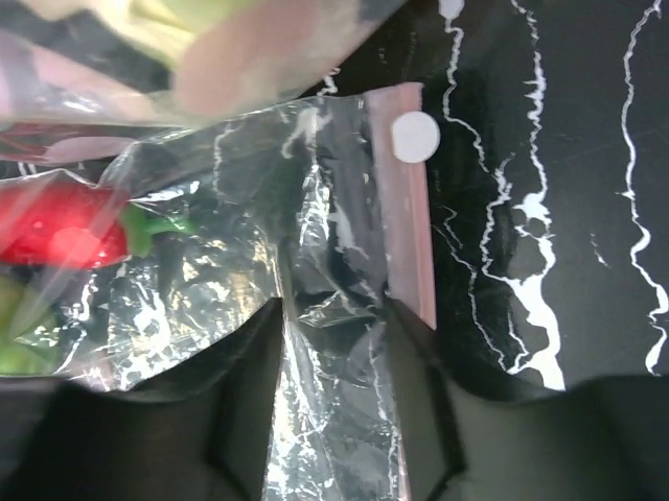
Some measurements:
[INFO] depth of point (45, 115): 4 inches
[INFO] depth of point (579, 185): 5 inches
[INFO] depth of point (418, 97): 5 inches
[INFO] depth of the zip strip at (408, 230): 5 inches
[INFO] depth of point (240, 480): 3 inches
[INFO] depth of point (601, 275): 5 inches
